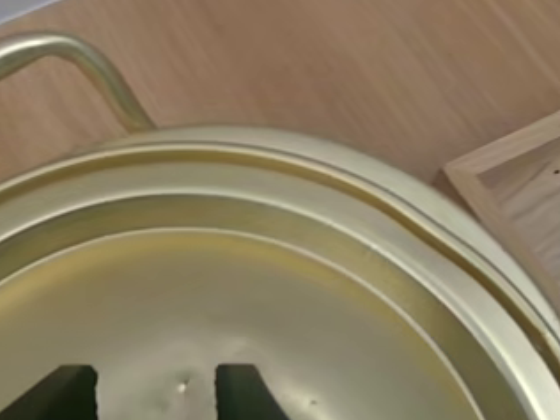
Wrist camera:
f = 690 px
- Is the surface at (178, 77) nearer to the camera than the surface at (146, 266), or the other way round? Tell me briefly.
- The surface at (146, 266) is nearer the lens.
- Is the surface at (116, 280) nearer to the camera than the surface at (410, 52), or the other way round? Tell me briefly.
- The surface at (116, 280) is nearer the lens.
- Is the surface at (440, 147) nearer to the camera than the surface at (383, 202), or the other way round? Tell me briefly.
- The surface at (383, 202) is nearer the lens.
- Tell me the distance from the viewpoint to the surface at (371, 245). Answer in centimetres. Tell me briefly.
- It's about 15.6 centimeters away.
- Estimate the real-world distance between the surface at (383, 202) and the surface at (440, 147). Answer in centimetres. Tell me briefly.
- Roughly 10.2 centimeters.
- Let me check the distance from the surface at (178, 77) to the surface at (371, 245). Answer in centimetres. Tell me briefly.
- Approximately 13.7 centimeters.
